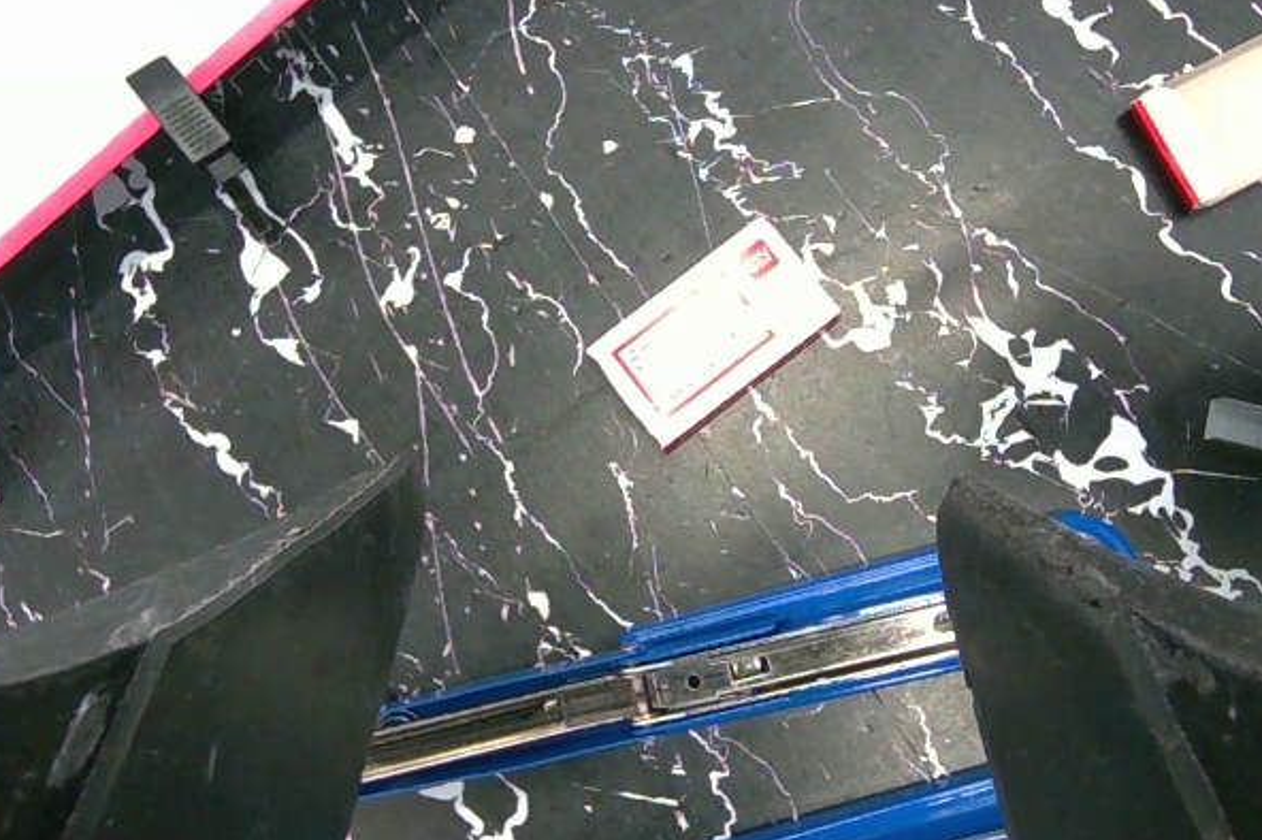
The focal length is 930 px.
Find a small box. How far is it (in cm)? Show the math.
Position in the image: (713, 329)
Edge pixels: (625, 402), (804, 264)
Size in pixels = √((804 − 625)² + (402 − 264)²) = 226 px
Actual size ≈ 6.8 cm
Depth = focal length × actual size ÷ size in pixels = 930 × 6.8 ÷ 226 = 28.0 cm
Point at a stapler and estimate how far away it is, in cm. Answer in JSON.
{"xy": [696, 676], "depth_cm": 25.1}
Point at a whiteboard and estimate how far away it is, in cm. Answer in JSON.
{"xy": [13, 26], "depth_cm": 24.5}
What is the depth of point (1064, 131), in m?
0.291
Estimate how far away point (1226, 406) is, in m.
0.274
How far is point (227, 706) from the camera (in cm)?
8.8
